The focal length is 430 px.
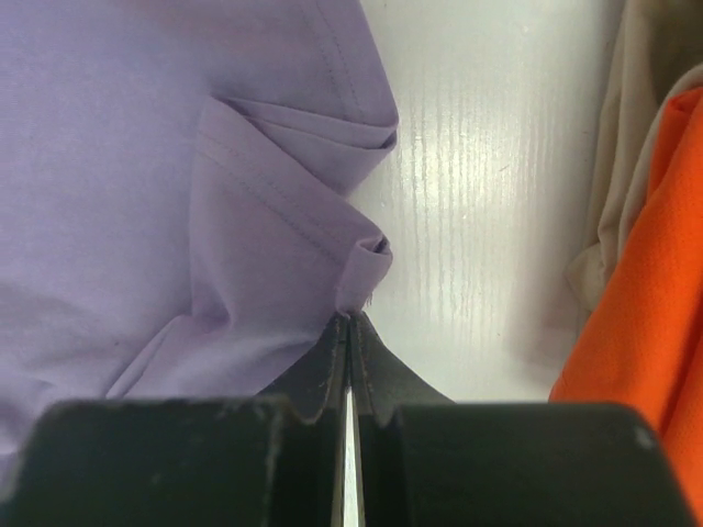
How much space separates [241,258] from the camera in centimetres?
17.1

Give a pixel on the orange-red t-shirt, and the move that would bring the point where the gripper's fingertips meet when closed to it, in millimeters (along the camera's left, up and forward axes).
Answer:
[648,275], offset (-89, 16, -23)

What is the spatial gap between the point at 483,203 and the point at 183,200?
0.12m

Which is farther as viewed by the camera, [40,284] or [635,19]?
[40,284]

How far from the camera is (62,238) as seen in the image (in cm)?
17.8

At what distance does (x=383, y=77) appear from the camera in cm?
15.7

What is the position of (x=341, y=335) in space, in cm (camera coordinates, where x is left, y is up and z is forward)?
(0.3, -1.8, 11.9)

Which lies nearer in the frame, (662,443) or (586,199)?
(662,443)

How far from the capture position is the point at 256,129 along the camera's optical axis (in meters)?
0.16

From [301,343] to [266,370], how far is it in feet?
0.07

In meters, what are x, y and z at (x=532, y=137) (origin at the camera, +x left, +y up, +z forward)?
(-0.071, 0.052, 0.168)

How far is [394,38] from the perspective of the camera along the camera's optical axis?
0.517 feet

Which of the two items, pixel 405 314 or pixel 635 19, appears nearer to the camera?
pixel 635 19

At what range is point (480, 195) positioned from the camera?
6.88 inches

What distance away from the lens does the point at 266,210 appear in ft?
0.55

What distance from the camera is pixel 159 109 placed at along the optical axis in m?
0.16

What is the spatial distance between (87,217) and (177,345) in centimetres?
6.4
